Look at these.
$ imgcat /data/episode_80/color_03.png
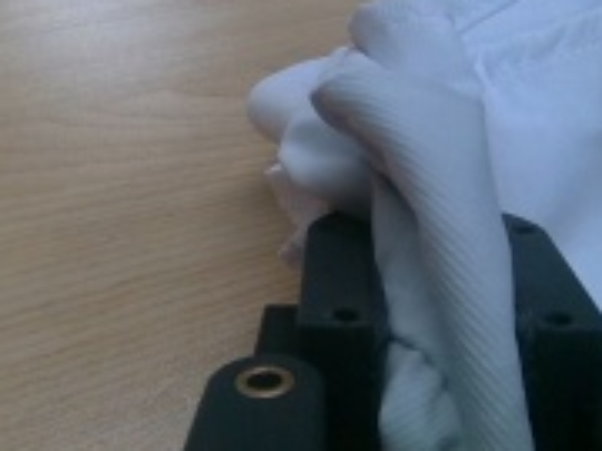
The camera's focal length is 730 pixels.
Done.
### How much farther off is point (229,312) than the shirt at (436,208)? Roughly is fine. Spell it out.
eight centimetres

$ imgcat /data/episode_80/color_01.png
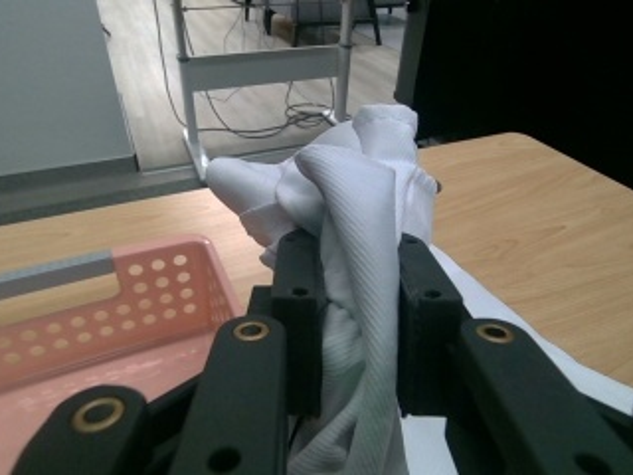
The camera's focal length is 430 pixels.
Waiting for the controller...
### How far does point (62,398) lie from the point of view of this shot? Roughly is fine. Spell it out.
twenty-nine centimetres

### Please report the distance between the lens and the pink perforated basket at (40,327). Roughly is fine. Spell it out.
twenty-eight centimetres

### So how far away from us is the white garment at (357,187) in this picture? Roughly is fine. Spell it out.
nine centimetres

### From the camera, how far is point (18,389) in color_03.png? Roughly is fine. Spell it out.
fifteen centimetres

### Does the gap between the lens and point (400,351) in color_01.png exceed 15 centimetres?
no

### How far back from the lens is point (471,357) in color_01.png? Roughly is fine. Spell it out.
seven centimetres

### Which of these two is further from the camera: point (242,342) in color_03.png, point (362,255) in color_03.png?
point (242,342) in color_03.png

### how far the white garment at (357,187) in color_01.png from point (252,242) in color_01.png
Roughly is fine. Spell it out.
thirty-five centimetres

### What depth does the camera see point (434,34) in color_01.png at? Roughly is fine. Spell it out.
one hundred forty centimetres

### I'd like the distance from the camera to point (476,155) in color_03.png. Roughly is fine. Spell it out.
nine centimetres

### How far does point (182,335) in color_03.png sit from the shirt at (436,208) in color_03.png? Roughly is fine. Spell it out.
nine centimetres

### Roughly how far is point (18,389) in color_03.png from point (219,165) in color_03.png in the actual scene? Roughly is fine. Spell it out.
eight centimetres

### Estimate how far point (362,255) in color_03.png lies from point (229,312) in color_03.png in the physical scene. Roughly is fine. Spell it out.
eight centimetres

